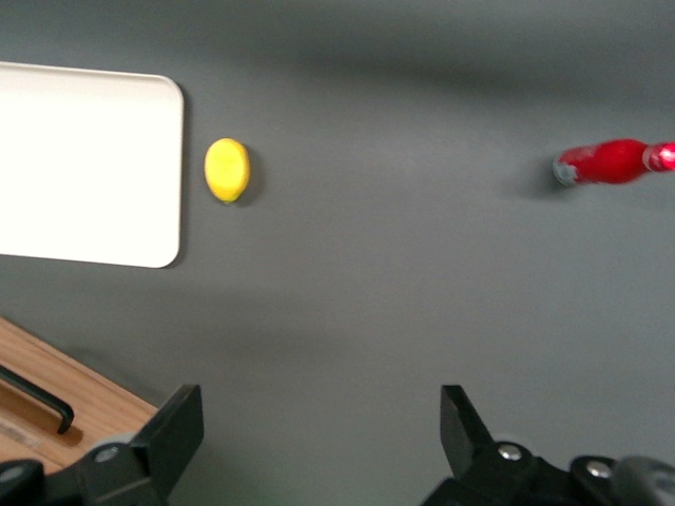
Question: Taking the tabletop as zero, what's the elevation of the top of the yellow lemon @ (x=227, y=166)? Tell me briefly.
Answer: The top of the yellow lemon @ (x=227, y=166) is 1.6 inches above the tabletop.

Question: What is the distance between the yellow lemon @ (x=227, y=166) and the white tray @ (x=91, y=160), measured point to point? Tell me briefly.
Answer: The yellow lemon @ (x=227, y=166) and the white tray @ (x=91, y=160) are 8.4 inches apart.

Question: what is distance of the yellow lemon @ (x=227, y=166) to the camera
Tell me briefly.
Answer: The yellow lemon @ (x=227, y=166) has a depth from the camera of 21.4 inches.

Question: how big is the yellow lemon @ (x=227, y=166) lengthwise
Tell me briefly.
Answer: The physical length of the yellow lemon @ (x=227, y=166) comes to roughly 3.4 inches.

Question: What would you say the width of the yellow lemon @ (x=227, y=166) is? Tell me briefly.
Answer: The yellow lemon @ (x=227, y=166) is approximately 2.3 inches in width.

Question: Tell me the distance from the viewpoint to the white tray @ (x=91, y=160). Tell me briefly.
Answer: In camera coordinates, the white tray @ (x=91, y=160) has a depth of 22.9 inches.

